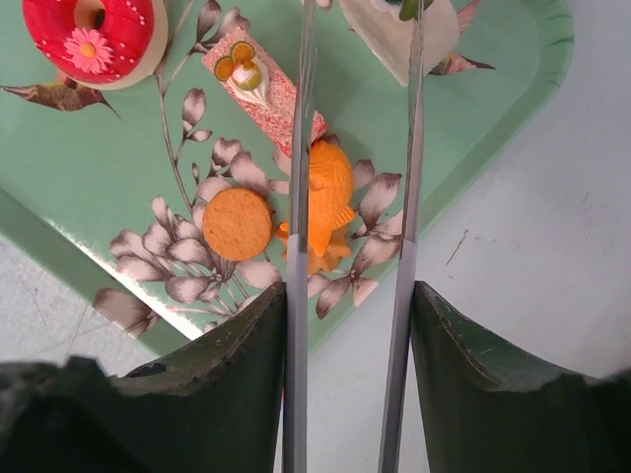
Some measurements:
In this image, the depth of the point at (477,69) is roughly 235 mm.
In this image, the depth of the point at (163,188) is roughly 263 mm.
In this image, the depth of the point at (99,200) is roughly 269 mm.
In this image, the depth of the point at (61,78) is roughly 256 mm.
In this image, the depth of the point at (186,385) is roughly 65 mm.
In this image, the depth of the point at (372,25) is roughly 208 mm.
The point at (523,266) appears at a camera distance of 258 mm.
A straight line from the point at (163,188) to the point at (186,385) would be 217 mm long.
